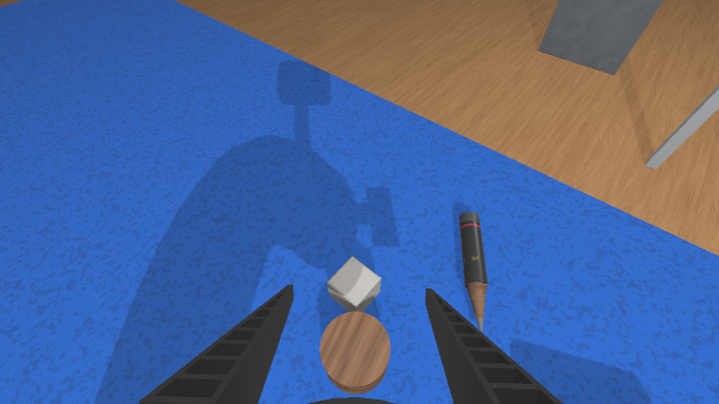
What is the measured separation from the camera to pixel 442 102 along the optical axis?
67.47 inches

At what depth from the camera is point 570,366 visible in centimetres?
20.4

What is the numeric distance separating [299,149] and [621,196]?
1.490m

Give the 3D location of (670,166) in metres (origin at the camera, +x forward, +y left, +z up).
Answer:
(1.407, -1.350, 0.154)

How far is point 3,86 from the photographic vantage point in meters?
0.409

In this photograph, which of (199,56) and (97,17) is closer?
(199,56)

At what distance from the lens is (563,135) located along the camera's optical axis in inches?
60.72

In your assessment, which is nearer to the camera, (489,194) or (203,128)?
(489,194)

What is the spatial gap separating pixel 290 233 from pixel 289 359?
9.6cm

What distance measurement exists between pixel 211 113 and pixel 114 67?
190 millimetres

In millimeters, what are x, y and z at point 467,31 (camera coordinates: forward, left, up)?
(2193, -734, 1153)

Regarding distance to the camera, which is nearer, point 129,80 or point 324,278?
point 324,278

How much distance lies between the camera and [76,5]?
0.562 m

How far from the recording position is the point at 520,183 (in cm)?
29.8

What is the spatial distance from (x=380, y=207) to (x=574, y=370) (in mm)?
174

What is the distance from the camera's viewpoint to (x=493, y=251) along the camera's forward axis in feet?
0.836

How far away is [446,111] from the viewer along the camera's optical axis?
1.666 m
